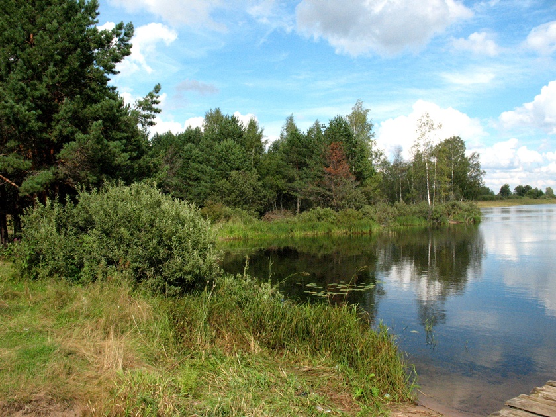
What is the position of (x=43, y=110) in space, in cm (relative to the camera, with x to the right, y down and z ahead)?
(-833, -349, 1544)

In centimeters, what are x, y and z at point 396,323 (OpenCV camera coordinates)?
(303, 293, 1107)

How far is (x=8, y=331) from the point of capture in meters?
6.47

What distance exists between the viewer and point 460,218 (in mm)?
52812

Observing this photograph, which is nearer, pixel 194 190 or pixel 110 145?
pixel 110 145

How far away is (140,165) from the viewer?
62.1 feet

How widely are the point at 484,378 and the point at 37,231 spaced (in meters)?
10.2

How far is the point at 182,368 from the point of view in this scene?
598 centimetres

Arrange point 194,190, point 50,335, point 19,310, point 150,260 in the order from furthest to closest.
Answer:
point 194,190 → point 150,260 → point 19,310 → point 50,335

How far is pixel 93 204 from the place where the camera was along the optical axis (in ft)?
34.4

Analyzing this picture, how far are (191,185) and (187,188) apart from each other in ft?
2.92

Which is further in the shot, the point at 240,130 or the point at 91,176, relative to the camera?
the point at 240,130

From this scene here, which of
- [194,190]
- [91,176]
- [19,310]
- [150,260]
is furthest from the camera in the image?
[194,190]

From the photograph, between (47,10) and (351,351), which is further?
(47,10)

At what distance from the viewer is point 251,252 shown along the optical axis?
2602cm

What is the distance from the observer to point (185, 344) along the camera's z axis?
678cm

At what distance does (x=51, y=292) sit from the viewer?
851 cm

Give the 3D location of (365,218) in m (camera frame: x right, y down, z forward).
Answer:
(8.35, 0.98, 41.38)

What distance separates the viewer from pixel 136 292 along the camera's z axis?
873cm

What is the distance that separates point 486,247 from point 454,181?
163 feet

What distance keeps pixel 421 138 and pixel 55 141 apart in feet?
148

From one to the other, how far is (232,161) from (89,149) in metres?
32.9

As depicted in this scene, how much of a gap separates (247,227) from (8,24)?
2238 centimetres
